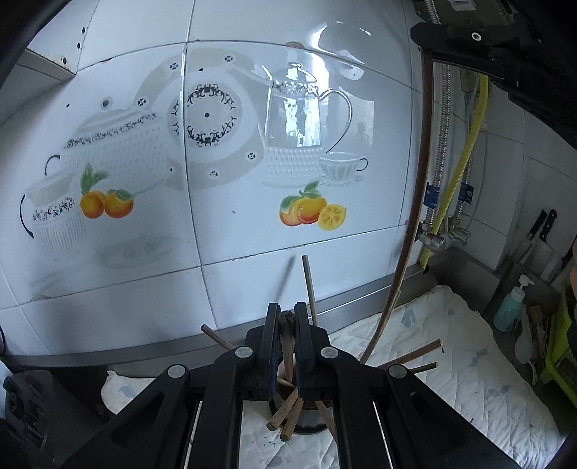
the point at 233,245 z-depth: 25.1 centimetres
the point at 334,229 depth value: 30.6 centimetres
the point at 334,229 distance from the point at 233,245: 14.0 centimetres
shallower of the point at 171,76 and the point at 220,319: the point at 171,76
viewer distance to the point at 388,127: 26.8 centimetres
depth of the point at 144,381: 23.7 centimetres
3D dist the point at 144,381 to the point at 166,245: 21.8 centimetres
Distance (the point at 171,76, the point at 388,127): 28.9 centimetres
